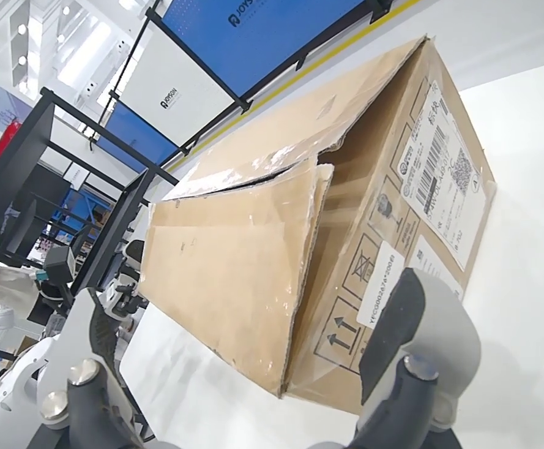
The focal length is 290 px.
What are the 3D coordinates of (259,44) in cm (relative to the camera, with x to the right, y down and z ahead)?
(-11.1, -144.5, 254.4)

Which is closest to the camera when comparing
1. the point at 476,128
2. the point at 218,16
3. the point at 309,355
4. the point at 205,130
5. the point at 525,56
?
the point at 309,355

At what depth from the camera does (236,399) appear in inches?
14.54

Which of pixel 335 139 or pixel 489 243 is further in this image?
pixel 489 243

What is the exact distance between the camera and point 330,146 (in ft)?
0.541

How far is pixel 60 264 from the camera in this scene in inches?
15.02

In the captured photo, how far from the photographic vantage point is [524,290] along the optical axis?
22.7 cm

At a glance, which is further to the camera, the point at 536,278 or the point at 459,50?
the point at 459,50

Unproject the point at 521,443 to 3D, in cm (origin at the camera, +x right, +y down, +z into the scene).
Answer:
(16.6, 14.4, 17.7)

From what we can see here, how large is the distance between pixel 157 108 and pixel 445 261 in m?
3.668

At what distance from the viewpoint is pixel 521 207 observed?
0.865ft

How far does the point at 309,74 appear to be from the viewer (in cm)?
241.8

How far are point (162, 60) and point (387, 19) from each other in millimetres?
1952

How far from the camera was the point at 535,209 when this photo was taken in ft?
0.832

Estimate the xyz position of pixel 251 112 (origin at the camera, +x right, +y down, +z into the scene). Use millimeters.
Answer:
(-217, -1030, 2941)

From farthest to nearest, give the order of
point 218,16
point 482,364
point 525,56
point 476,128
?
point 218,16 > point 525,56 > point 476,128 > point 482,364

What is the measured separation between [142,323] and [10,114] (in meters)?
3.329

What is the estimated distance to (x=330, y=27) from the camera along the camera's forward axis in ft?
7.469

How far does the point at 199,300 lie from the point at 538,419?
0.810ft

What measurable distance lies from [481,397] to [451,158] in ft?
0.585

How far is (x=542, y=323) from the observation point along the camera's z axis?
20.7cm

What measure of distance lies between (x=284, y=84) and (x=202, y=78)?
82.8cm

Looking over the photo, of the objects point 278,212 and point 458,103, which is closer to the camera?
point 278,212
